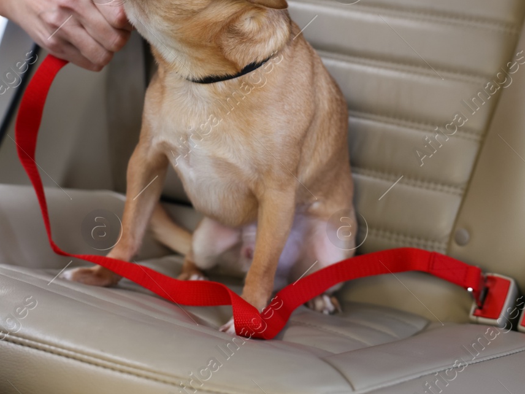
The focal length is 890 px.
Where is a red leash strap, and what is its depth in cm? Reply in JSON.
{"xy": [219, 291], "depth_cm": 67.4}
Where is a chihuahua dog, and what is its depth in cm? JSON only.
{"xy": [226, 107], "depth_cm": 71.4}
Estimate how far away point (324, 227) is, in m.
0.80
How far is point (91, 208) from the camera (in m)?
0.85
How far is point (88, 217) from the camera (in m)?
0.84
